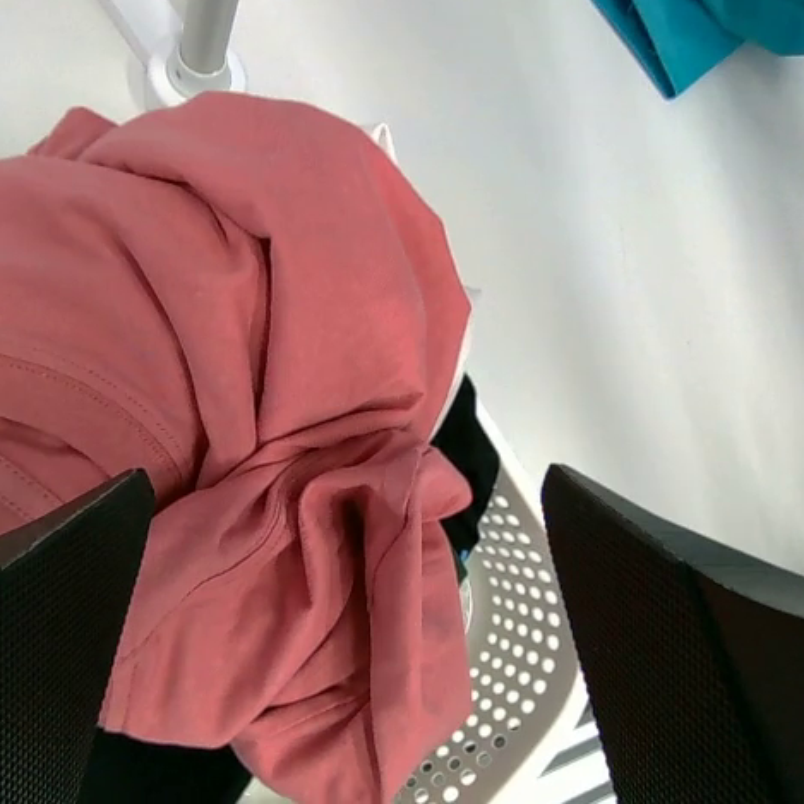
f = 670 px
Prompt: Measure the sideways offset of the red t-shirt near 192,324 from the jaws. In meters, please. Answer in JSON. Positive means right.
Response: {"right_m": -0.048}

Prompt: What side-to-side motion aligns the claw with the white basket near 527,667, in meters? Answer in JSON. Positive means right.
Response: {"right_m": 0.098}

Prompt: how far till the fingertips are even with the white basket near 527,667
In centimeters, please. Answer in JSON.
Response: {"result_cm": 3.6}

